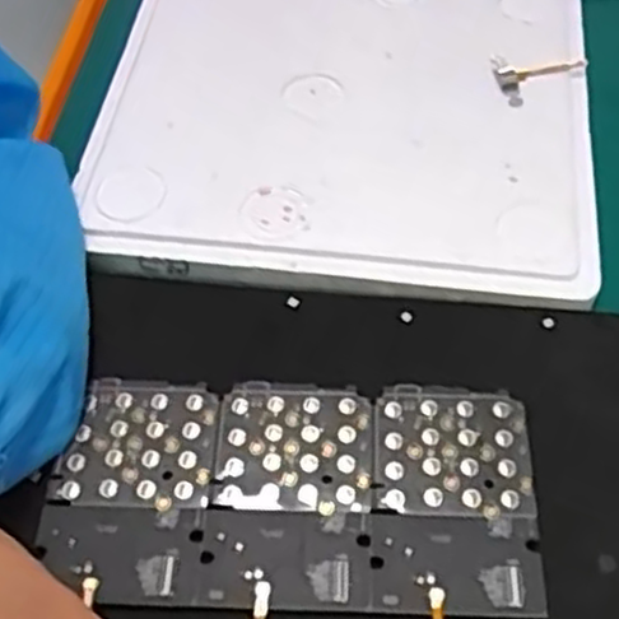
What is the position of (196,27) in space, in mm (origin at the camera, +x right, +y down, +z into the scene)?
(-57, -143, 455)

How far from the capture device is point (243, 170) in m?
0.40

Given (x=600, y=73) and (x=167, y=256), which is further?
(x=600, y=73)

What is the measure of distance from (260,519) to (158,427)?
0.05m

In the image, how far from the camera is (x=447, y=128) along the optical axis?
1.342 feet

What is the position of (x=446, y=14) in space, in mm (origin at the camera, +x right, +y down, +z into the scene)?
(70, -150, 456)

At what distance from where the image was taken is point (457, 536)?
12.27 inches

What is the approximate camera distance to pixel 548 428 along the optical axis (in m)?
0.34

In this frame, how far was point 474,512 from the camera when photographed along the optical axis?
0.32 meters

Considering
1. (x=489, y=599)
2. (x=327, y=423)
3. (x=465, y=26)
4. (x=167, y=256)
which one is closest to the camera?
(x=489, y=599)

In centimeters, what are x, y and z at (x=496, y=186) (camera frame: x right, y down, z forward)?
(8.0, -5.3, 38.9)

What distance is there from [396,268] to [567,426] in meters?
0.09

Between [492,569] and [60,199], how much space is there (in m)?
0.21

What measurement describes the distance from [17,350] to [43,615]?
8.9 centimetres

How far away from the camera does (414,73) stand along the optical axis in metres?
0.43

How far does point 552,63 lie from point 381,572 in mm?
254

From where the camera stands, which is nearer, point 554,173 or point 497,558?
point 497,558

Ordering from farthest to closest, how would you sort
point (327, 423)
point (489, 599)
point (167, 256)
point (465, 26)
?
1. point (465, 26)
2. point (167, 256)
3. point (327, 423)
4. point (489, 599)

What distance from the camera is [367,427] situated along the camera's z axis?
0.33 metres

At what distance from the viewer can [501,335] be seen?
14.21 inches

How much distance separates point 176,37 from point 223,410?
206 mm

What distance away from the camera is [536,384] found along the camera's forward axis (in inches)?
13.60

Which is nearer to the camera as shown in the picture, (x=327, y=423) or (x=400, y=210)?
(x=327, y=423)
